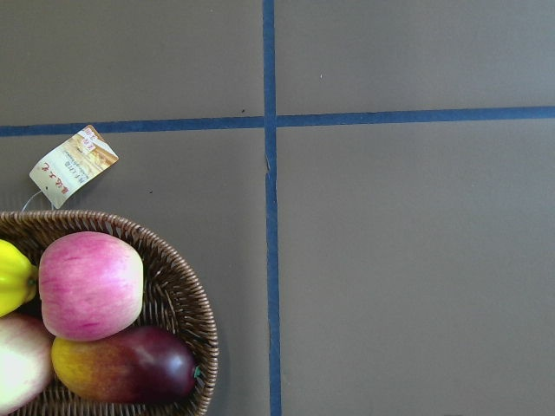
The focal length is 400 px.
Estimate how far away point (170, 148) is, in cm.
36.0
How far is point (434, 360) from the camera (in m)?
0.351
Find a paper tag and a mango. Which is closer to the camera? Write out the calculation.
Paper tag: at (74, 165), depth ≈ 35.7 cm
Mango: at (121, 363), depth ≈ 30.3 cm
Depths: 30.3 < 35.7
Answer: mango
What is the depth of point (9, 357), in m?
0.301
